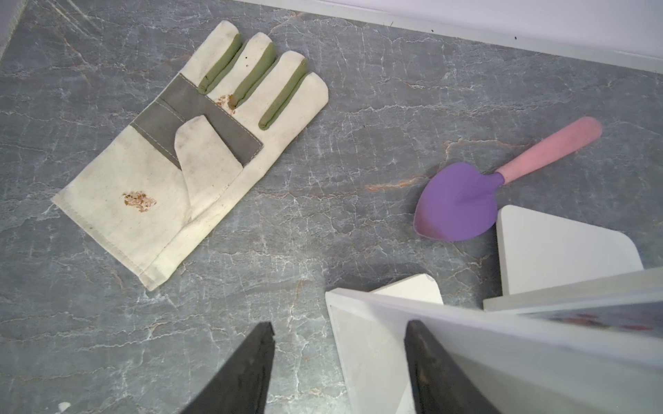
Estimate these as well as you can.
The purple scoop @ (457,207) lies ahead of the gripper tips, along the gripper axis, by 0.15 m.
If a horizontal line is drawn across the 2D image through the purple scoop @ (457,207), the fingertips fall below it.
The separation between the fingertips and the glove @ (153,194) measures 0.23 m.
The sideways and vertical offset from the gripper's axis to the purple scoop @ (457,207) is 0.12 m to the right and 0.02 m down.
